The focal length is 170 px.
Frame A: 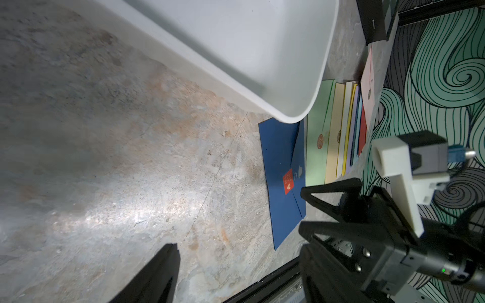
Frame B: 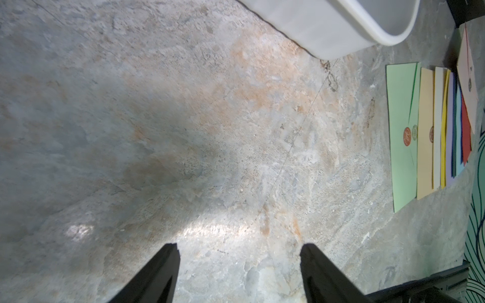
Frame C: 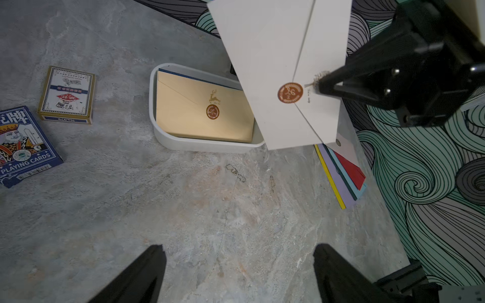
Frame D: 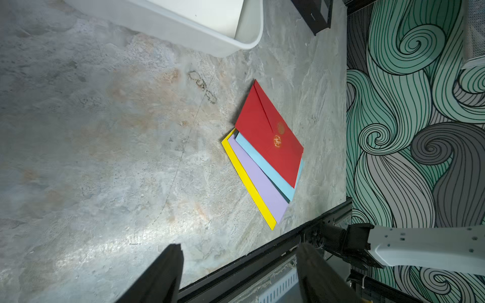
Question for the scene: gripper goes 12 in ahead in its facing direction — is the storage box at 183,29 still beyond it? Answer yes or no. no
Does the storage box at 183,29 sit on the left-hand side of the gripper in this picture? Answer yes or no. yes
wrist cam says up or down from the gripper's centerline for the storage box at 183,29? up
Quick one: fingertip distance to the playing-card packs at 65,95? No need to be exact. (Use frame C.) 14 in
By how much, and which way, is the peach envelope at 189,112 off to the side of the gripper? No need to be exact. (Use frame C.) left 4 in
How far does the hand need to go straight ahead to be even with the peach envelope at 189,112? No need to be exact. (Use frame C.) 11 in
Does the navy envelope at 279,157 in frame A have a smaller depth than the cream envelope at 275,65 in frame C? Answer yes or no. no
